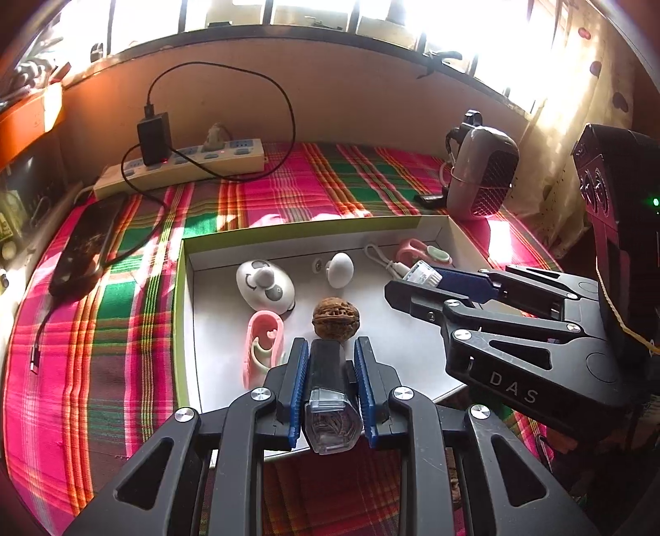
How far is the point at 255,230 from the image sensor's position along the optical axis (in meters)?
0.17

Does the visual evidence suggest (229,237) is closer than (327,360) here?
No

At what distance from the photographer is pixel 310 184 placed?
0.30 metres

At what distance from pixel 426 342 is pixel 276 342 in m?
0.11

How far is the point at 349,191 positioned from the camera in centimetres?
30.7

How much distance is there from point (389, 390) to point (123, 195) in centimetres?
35.6

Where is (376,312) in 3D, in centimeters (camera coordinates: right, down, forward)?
(3.5, 2.4, 18.6)

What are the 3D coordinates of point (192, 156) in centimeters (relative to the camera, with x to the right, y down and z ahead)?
(-18.4, -16.5, 27.5)

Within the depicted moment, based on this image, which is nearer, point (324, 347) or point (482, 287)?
point (324, 347)

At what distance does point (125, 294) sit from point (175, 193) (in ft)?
0.52

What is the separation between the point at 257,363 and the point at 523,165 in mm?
793

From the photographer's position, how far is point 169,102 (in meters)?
0.27

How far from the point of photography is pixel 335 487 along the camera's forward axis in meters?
0.11

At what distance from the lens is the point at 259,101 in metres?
0.33

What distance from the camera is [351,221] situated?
19.8 centimetres

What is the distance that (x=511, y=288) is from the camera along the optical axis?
0.13 meters

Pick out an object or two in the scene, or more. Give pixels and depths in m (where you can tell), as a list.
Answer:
- walnut (335, 318): 0.150 m
- white egg (341, 271): 0.180 m
- white panda-face case (265, 286): 0.159 m
- grey mesh-fronted speaker (482, 174)
- black charger (154, 139): 0.232 m
- dark phone (84, 242)

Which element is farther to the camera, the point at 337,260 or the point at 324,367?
the point at 337,260
